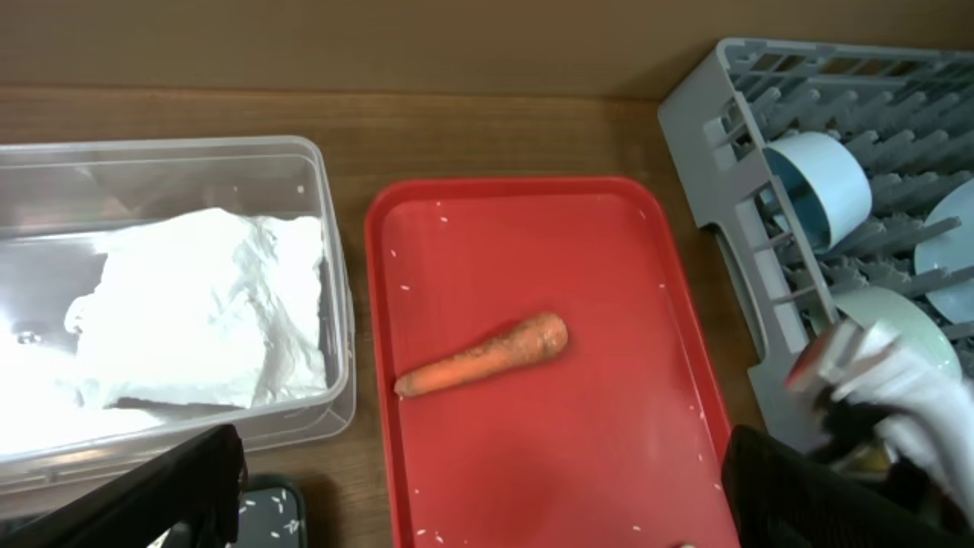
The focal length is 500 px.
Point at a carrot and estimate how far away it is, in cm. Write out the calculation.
Pixel: (533, 343)
Edge pixels: (408, 397), (565, 327)
Apparent size = √((565 − 408)² + (397 − 327)²) = 172 px
Physical size ≈ 13.7 cm
Distance = focal length × physical size ÷ apparent size = 500 × 13.7 ÷ 172 = 39.8 cm
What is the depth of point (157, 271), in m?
0.340
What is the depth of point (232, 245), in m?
0.349
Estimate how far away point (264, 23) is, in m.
0.401
